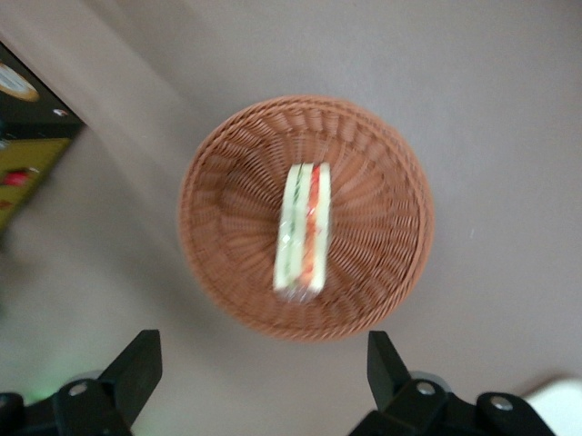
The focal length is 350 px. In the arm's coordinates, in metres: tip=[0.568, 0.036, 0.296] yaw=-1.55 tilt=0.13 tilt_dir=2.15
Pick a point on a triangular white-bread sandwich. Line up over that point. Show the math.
Triangular white-bread sandwich: pixel (304, 224)
Going straight down, the gripper lands at: (302, 227)
Error right in the picture ≈ 0.002 m
Error up in the picture ≈ 0.002 m
Picture right, in the arm's axes = (cos(yaw), sin(yaw)) = (cos(-1.55), sin(-1.55)) = (0.021, -1.000)
Picture up, in the arm's axes = (-sin(yaw), cos(yaw)) = (1.000, 0.021)
Move = error right × picture right + error up × picture up = 0.002 × (0.021, -1.000) + 0.002 × (1.000, 0.021) = (0.002, -0.002) m
Goal = tip + move = (0.568, 0.036) + (0.002, -0.002) = (0.570, 0.034) m
Distance to move = √(0.002² + (-0.002)²) = 0.003 m
Lined up before the move (within 0.02 m)? 0.003 < 0.02, so yes
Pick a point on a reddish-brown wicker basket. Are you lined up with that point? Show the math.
Reddish-brown wicker basket: pixel (383, 217)
Going straight down, the gripper lands at: (302, 227)
Error right in the picture ≈ 0.094 m
Error up in the picture ≈ -0.006 m, after correcting for the viewing angle (in raw pixels, the point is above the landing spot)
Picture right, in the arm's axes = (cos(yaw), sin(yaw)) = (cos(-1.55), sin(-1.55)) = (0.021, -1.000)
Picture up, in the arm's axes = (-sin(yaw), cos(yaw)) = (1.000, 0.021)
Move = error right × picture right + error up × picture up = 0.094 × (0.021, -1.000) + (-0.006) × (1.000, 0.021) = (-0.004, -0.094) m
Goal = tip + move = (0.568, 0.036) + (-0.004, -0.094) = (0.564, -0.058) m
Distance to move = √((-0.004)² + (-0.094)²) = 0.094 m
Lined up (within 0.02 m)? 0.094 ≥ 0.02, so no
